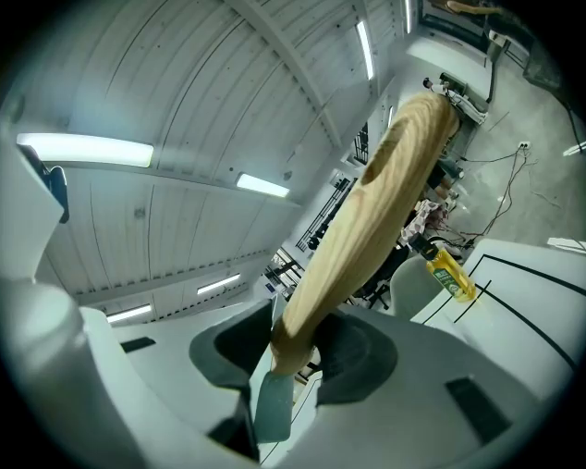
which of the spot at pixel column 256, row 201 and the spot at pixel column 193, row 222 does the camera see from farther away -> The spot at pixel column 256, row 201.
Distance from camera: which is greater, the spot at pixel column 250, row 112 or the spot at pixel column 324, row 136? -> The spot at pixel column 324, row 136.
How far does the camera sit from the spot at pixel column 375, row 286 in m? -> About 1.73 m.
